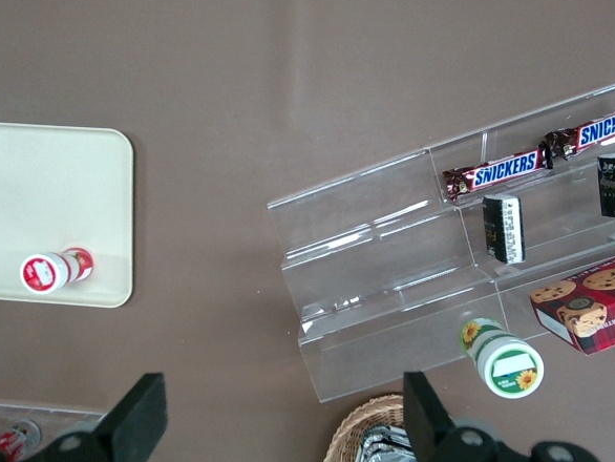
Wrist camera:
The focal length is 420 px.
Operator: At what distance from the camera does pixel 449,72 appear (centimetres)? Leave out the unit.
Robot: 55.4
Operator: how far is pixel 282,422 from pixel 330,438 in real life
Measure in centimetres. Leave out the unit.
Robot: 7.6
Operator: Which is at a greater distance from the camera, pixel 242,299 or pixel 501,293?
Robot: pixel 242,299
